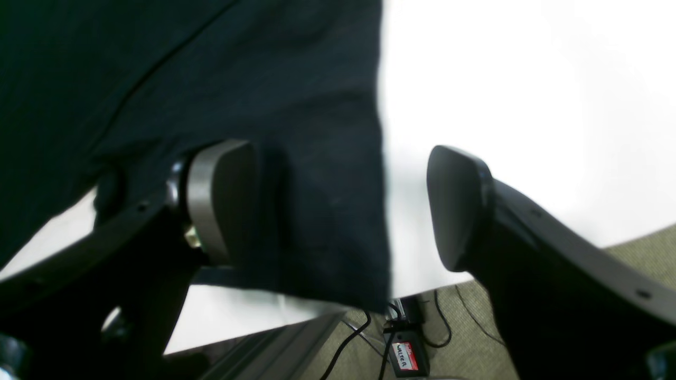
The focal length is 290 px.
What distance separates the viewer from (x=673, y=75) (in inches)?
4.79

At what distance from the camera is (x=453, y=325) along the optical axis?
0.837 m

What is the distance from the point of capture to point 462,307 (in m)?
0.824

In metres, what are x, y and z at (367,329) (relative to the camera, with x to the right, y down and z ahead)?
(0.093, 0.451, 0.935)

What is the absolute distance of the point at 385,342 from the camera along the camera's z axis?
2.811 ft

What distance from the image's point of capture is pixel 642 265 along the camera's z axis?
677 millimetres

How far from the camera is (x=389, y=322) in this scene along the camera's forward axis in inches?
34.58

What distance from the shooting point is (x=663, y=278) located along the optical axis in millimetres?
666

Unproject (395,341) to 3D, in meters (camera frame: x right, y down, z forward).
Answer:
(0.161, 0.434, 0.829)

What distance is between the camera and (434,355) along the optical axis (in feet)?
2.834
